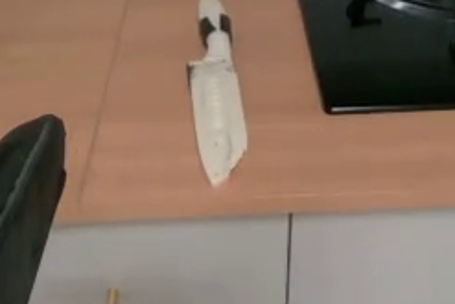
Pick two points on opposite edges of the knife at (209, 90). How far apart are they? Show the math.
Actual size: about 4.2 cm
Edge pixels: (189, 93), (239, 86)
Apparent size = sqrt((239 - 189)^2 + (93 - 86)^2) = 50 px
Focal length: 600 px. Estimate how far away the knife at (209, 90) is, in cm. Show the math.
Depth = focal length * actual size / apparent size = 600 * 4.2 / 50 = 50.4 cm
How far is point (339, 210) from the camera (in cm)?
44.0
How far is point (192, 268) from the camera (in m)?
0.503
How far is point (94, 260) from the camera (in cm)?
48.6
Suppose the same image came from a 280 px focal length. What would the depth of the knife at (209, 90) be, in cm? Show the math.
Depth = focal length * actual size / apparent size = 280 * 4.2 / 50 = 23.5 cm
